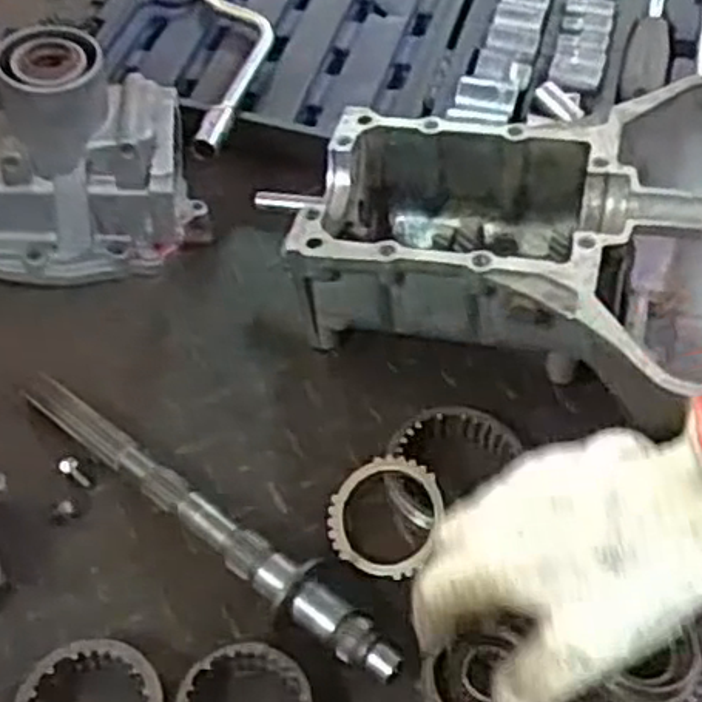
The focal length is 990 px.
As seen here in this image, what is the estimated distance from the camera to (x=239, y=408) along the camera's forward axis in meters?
0.620

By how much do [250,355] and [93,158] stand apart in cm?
16.3

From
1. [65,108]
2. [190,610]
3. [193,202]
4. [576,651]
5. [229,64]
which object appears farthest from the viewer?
[229,64]

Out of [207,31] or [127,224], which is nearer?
[127,224]

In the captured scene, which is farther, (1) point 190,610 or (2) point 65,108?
(2) point 65,108

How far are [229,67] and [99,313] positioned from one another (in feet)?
0.799

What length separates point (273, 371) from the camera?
638mm

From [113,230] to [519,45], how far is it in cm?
35.7

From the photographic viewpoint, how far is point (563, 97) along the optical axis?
750mm

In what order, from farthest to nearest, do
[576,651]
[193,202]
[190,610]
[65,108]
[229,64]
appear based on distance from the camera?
[229,64] > [193,202] > [65,108] > [190,610] > [576,651]

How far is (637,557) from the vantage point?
390mm

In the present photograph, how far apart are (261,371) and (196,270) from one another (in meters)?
0.099

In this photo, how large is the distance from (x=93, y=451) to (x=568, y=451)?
0.284 m

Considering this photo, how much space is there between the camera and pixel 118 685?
498 millimetres

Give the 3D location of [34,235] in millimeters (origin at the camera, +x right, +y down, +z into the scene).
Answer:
(-217, -79, 676)

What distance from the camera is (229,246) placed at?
2.305 ft

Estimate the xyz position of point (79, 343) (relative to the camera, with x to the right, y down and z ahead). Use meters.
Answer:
(-0.178, -0.005, 0.645)

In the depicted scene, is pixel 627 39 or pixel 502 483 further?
pixel 627 39

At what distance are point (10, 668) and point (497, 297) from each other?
328 mm

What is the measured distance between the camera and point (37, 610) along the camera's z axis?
1.731 feet

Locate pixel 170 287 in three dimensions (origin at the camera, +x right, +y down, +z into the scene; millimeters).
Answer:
(-125, -44, 680)

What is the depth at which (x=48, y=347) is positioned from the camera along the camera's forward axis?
63.9 cm

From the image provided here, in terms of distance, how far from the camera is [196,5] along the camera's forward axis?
2.764 ft
